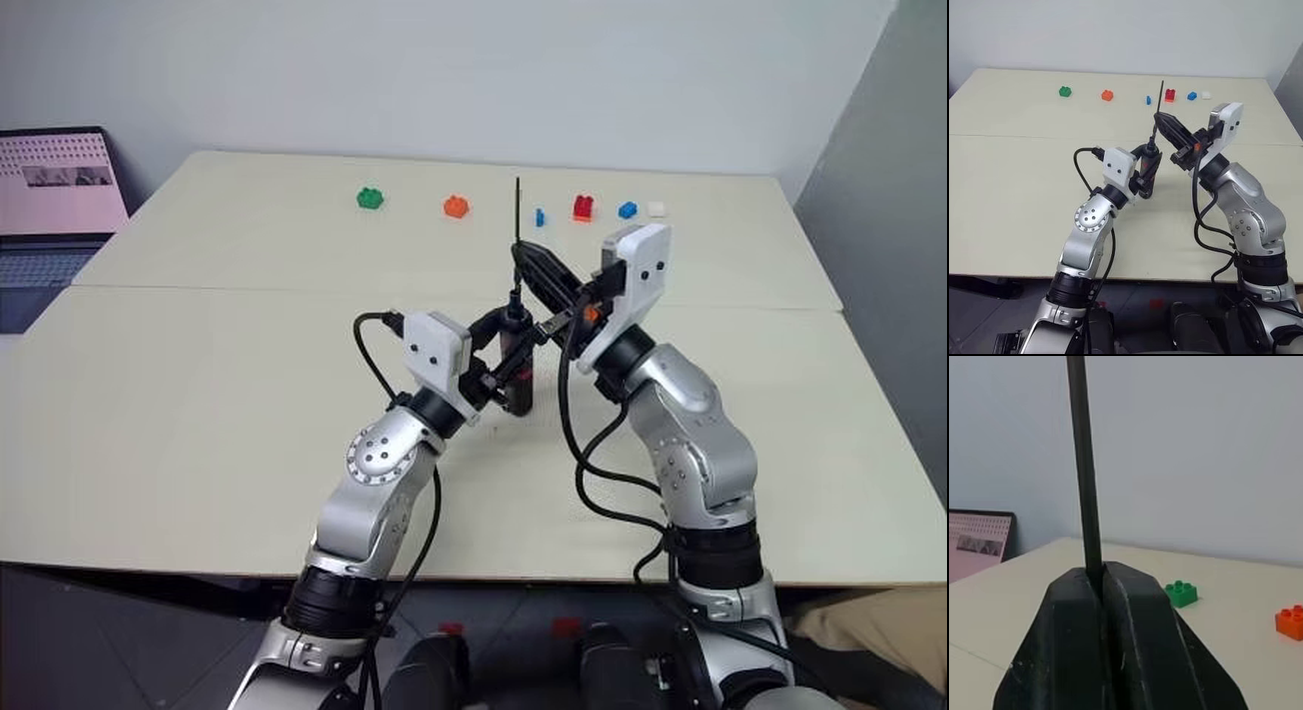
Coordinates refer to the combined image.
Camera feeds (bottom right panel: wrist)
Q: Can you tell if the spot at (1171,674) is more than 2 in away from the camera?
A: Yep
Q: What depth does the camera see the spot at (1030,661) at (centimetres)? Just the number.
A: 6.8
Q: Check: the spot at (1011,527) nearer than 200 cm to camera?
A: Yep
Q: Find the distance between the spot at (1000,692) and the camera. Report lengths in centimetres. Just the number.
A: 6.5
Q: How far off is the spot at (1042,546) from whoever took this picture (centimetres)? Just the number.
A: 97.2
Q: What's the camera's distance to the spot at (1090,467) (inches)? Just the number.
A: 3.8
